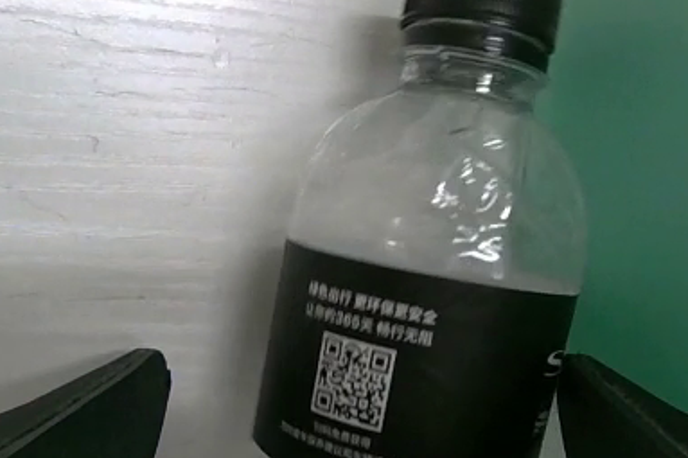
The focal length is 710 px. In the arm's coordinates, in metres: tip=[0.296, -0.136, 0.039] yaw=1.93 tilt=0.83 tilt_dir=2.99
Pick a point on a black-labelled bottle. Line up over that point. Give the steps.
Black-labelled bottle: pixel (430, 282)
Spot straight below the gripper: (358, 368)
Error right in the image: about -0.001 m
Error up in the image: about 0.023 m
Image right, in the arm's axes = (cos(yaw), sin(yaw)) = (cos(1.93), sin(1.93)) = (-0.352, 0.936)
Image up, in the arm's axes = (-sin(yaw), cos(yaw)) = (-0.936, -0.352)
Move = error right * image right + error up * image up = -0.001 * (-0.352, 0.936) + 0.023 * (-0.936, -0.352) = (-0.021, -0.009) m
Goal = tip + move = (0.296, -0.136) + (-0.021, -0.009) = (0.275, -0.145) m
Length of the move = sqrt((-0.021)^2 + (-0.009)^2) = 0.023 m
Lined up already (within 0.02 m)? 0.023 >= 0.02, so no
